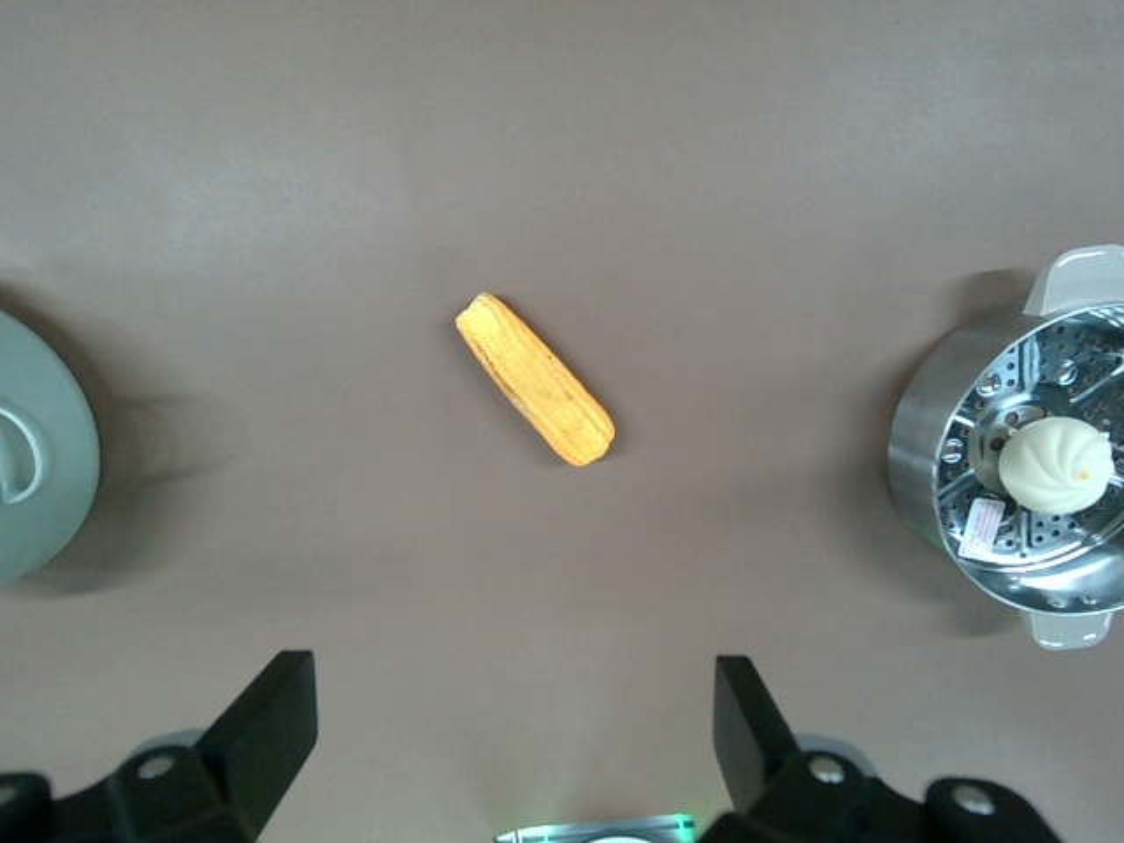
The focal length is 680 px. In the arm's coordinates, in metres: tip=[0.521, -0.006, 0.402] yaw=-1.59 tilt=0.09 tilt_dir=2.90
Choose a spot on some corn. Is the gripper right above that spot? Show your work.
Corn: at (552, 399)
Where the gripper would land: (557, 404)
Gap right in the image ≈ -0.004 m
Gap up in the image ≈ 0.004 m
Image right, in the arm's axes = (cos(yaw), sin(yaw)) = (cos(-1.59), sin(-1.59)) = (-0.019, -1.000)
Image up, in the arm's axes = (-sin(yaw), cos(yaw)) = (1.000, -0.019)
Move = gap right × image right + gap up × image up = -0.004 × (-0.019, -1.000) + 0.004 × (1.000, -0.019) = (0.004, 0.004) m
Target = tip + move = (0.521, -0.006) + (0.004, 0.004) = (0.525, -0.002) m
Length of the move = √(0.004² + 0.004²) = 0.006 m
Lined up (within 0.02 m)? 0.006 < 0.02, so yes
